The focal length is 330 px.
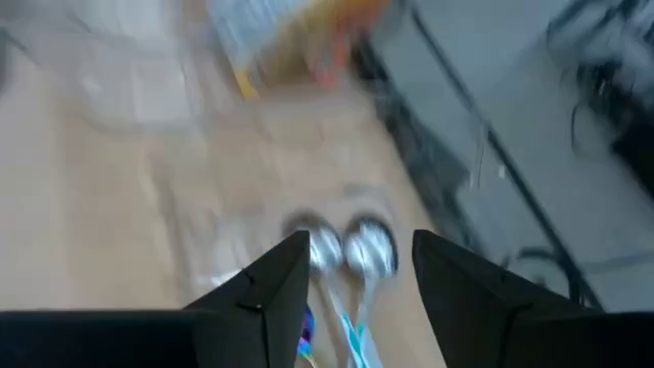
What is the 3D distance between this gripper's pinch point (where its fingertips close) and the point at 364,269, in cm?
14.3

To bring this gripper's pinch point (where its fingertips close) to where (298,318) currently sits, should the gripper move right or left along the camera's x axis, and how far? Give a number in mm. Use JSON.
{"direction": "left", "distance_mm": 18}

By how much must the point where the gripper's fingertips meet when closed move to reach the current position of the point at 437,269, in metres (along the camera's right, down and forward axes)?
(0.018, 0.003, -0.023)

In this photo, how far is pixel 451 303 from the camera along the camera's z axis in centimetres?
8.0

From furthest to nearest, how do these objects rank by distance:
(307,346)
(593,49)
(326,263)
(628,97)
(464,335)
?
(593,49), (628,97), (326,263), (307,346), (464,335)

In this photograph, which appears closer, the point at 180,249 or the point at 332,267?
the point at 180,249

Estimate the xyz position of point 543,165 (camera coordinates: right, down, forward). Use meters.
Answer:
(1.010, -0.098, 1.544)

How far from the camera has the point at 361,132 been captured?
30.1 centimetres

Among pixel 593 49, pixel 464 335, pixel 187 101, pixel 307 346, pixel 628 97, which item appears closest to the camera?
pixel 464 335

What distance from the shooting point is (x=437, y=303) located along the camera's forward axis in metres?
0.087

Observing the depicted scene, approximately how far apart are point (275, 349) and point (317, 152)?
0.729ft

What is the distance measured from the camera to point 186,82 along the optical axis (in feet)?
0.910

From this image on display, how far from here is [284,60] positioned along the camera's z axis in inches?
10.44

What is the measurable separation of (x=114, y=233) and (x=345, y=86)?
22.8 cm

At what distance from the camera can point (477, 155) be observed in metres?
1.456

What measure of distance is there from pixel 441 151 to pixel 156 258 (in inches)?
9.69

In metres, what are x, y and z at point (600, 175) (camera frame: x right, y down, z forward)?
(1.349, -0.053, 1.624)

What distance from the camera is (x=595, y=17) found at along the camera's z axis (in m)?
2.277

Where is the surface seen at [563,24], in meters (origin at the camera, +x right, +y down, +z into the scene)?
(1.605, -1.107, 2.235)

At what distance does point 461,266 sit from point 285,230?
178 mm

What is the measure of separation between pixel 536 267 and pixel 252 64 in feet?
4.388

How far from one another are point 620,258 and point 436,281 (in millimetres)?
1832

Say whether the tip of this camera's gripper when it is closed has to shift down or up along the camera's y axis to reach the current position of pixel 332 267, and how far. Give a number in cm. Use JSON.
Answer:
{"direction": "down", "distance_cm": 4.0}

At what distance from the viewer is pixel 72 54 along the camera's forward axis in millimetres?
261

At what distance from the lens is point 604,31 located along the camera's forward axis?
2260mm

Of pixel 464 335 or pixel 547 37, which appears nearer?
pixel 464 335

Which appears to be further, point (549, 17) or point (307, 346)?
point (549, 17)
